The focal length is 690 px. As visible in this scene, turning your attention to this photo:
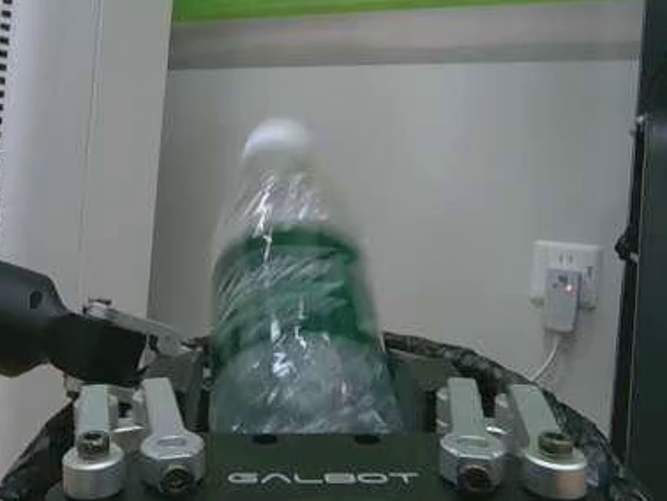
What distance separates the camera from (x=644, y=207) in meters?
0.724

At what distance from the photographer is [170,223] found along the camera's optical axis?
47.98 inches

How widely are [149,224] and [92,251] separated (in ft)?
0.403

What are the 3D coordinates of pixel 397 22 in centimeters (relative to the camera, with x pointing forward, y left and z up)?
(107.2, -9.8, 35.6)

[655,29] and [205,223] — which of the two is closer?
[655,29]

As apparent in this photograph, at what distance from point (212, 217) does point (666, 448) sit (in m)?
0.760

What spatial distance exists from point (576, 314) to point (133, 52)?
0.679 m

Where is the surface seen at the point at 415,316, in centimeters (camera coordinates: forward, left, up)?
(107.6, -12.1, -10.0)

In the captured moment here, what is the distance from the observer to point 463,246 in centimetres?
104.9

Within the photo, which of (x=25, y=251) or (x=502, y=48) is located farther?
(x=502, y=48)

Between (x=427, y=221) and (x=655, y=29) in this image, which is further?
(x=427, y=221)

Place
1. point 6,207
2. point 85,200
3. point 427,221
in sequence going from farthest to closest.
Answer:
point 427,221 > point 85,200 > point 6,207

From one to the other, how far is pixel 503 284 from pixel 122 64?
2.011 ft

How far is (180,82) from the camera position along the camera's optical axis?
47.40 inches

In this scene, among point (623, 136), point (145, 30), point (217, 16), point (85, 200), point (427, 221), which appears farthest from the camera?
point (217, 16)

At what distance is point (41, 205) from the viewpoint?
71.8 cm

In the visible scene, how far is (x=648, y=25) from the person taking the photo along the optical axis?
2.747ft

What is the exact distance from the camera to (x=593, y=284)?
38.72 inches

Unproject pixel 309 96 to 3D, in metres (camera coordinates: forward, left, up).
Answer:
(1.124, 0.041, 0.254)

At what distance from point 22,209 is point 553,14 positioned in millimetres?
765

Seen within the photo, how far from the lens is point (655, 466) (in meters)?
0.678

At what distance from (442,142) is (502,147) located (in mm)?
87

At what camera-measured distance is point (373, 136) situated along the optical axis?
3.581ft
